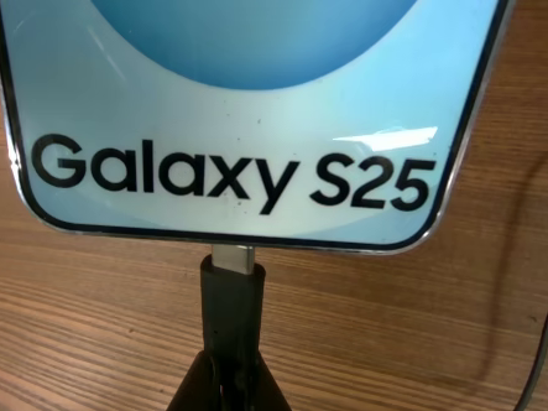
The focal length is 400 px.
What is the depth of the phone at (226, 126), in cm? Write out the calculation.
Actual span: about 6.7 cm
Edge pixels: (6, 126), (470, 126)
Apparent span = 470 - 6 = 464 px
Distance = focal length * actual span / apparent span = 400 * 6.7 / 464 = 5.8 cm
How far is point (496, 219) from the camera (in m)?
0.244
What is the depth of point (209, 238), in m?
0.065
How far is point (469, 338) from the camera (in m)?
0.250
